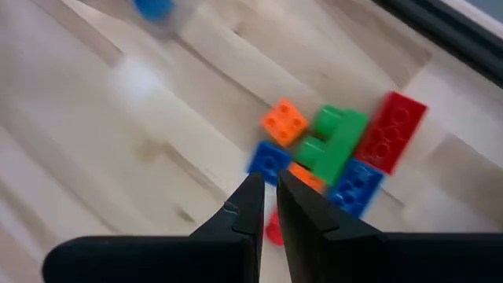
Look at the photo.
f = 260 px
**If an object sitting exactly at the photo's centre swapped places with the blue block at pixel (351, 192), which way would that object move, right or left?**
Right

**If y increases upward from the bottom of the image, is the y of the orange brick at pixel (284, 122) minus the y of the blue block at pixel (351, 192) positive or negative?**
Positive

